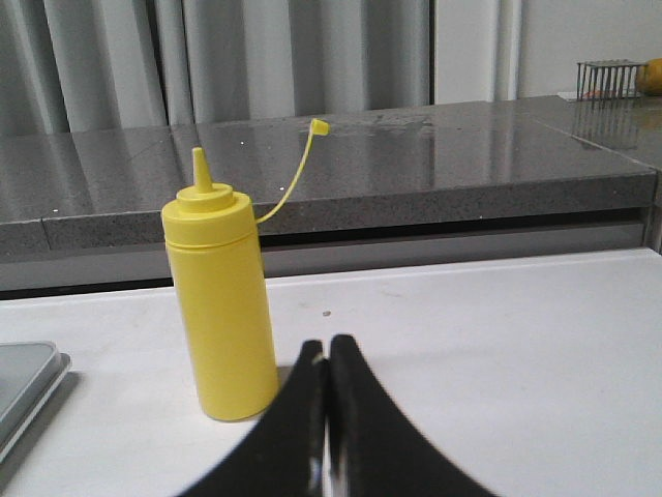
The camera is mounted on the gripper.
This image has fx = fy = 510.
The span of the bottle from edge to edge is 5.9 cm.
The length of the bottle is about 20.0 cm.
